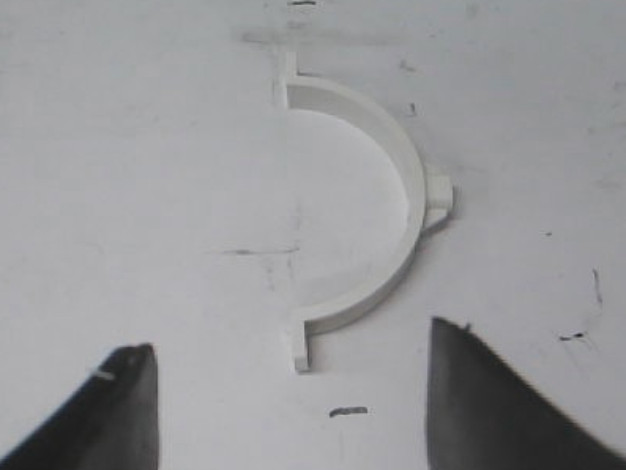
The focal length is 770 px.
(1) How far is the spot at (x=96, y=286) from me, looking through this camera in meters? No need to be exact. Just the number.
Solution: 0.34
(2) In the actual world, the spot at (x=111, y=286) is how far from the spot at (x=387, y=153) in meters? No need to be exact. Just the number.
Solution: 0.14
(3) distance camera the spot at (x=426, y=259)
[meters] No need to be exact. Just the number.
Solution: 0.35
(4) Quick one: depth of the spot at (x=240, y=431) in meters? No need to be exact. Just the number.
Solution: 0.32
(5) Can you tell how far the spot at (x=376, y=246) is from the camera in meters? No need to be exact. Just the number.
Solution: 0.35
